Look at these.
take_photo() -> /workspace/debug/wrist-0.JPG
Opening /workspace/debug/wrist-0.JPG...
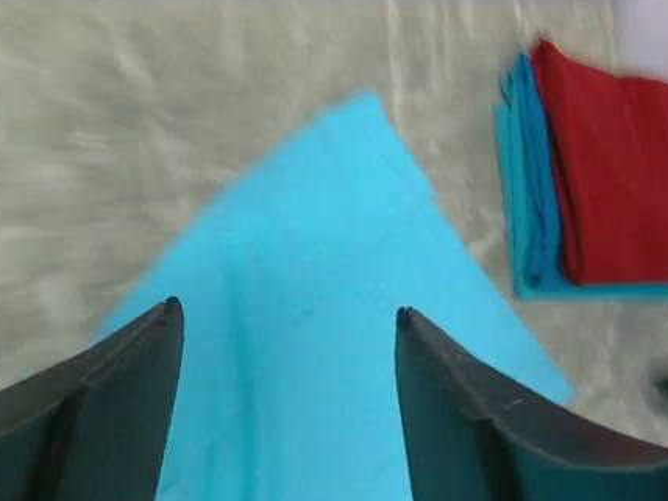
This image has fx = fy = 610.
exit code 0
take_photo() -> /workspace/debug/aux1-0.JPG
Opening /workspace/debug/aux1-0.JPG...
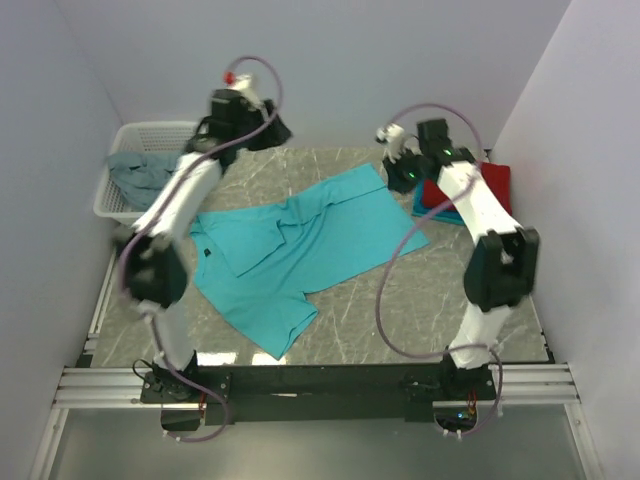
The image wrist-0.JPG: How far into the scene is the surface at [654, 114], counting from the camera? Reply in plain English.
Judging by eye, the surface at [654, 114] is 62 cm from the camera.
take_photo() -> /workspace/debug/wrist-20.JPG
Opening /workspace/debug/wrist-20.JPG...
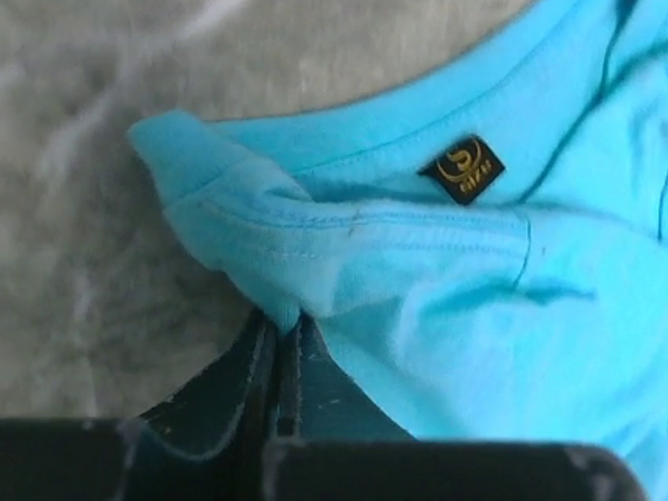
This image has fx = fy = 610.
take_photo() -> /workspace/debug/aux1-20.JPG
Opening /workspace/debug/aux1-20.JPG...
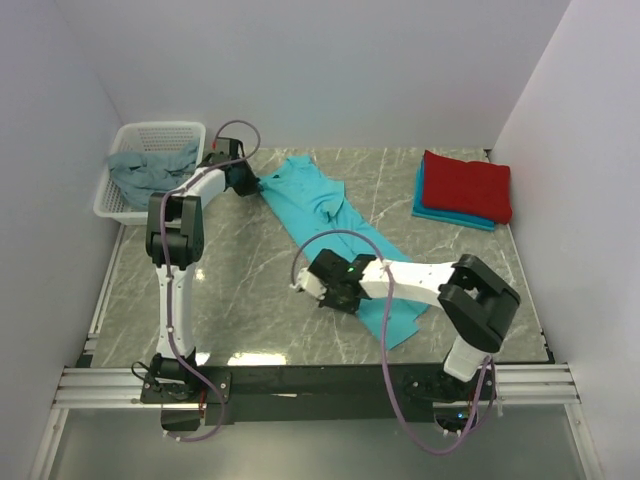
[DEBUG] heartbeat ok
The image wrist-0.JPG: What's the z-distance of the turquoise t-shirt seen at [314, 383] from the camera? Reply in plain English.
Along the camera's viewing axis, the turquoise t-shirt seen at [314, 383] is 43 cm out.
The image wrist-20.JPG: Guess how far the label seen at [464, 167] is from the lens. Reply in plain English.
The distance between the lens and the label seen at [464, 167] is 17 cm.
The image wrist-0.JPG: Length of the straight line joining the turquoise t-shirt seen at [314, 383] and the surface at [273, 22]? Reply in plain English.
A straight line from the turquoise t-shirt seen at [314, 383] to the surface at [273, 22] would be 27 cm long.
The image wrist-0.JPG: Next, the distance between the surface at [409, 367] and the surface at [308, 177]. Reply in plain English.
The real-world distance between the surface at [409, 367] and the surface at [308, 177] is approximately 34 cm.
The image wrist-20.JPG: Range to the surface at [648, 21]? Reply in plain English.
Looking through the camera, the surface at [648, 21] is about 19 cm away.
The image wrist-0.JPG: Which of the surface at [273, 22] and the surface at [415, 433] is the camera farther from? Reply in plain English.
Of the pair the surface at [273, 22] and the surface at [415, 433], the one farther out is the surface at [273, 22].
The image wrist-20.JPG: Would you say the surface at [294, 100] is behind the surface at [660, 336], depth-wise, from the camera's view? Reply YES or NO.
NO
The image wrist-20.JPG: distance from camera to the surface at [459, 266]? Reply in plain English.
From where the picture was taken, the surface at [459, 266] is about 17 cm away.
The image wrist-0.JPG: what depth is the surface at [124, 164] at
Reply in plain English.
The camera depth at the surface at [124, 164] is 39 cm.
